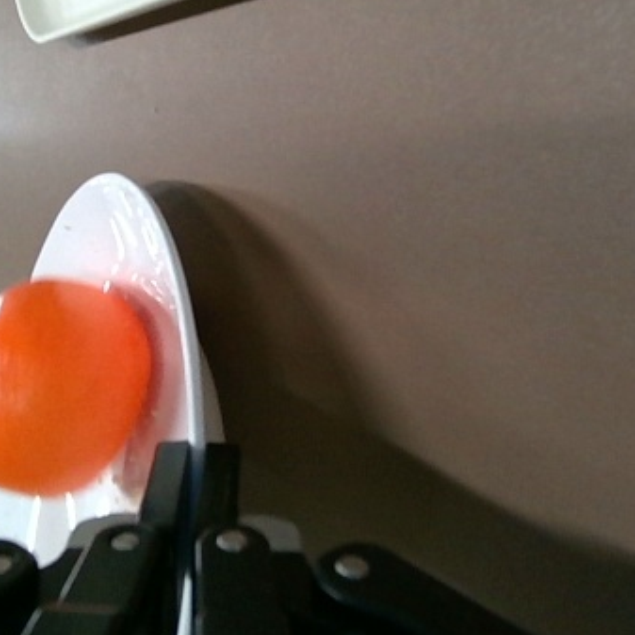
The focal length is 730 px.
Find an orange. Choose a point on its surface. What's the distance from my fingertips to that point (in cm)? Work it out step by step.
Where the fingertips would meet: pixel (201, 489), depth: about 16.4 cm
Orange: pixel (49, 381), depth: about 21.9 cm
Forward = object depth - fingertip depth = 21.9 - 16.4 = 5.5 cm
Right of the fingertips: about -4.9 cm
Down from the fingertips: about -1.2 cm
Straight-line distance = sqrt(forward^2 + right^2 + down^2) = sqrt(5.5^2 + (-4.9)^2 + (-1.2)^2) = 7.5 cm
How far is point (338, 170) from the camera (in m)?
0.175
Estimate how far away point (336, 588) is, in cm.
10.5
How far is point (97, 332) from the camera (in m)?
0.229
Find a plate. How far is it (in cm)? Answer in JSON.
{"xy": [108, 238], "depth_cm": 25.8}
